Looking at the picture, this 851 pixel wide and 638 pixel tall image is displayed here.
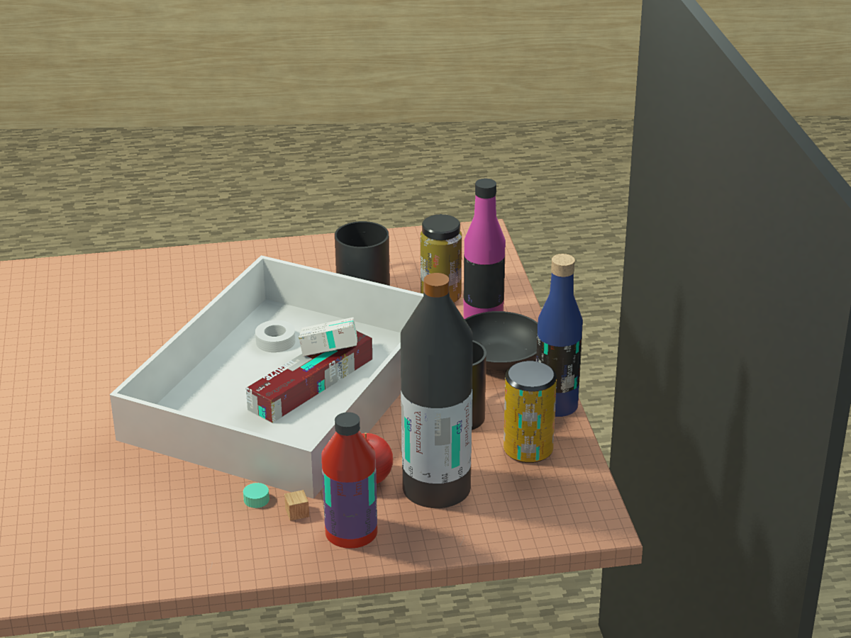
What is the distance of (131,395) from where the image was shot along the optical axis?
216.7cm

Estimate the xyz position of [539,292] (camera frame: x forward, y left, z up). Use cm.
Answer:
(430.5, -30.3, 7.1)

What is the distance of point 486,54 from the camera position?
5072 mm

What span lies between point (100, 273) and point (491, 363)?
26.61 inches

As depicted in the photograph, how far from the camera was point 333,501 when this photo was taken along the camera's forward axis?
194.7cm

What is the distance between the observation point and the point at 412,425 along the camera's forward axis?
1.989 meters

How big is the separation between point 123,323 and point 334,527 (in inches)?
24.09

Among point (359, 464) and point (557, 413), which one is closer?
point (359, 464)

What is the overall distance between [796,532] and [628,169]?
2.937m

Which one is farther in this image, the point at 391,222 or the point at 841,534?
the point at 391,222

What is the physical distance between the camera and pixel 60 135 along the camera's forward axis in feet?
16.802

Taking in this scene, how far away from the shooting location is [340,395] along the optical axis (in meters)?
2.250

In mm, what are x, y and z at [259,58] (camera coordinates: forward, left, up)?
(5058, 520, 814)

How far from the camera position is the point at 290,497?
2023 millimetres

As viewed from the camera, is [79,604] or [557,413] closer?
[79,604]

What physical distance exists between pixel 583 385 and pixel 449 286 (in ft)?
5.125

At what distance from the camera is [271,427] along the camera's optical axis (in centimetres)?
218.6
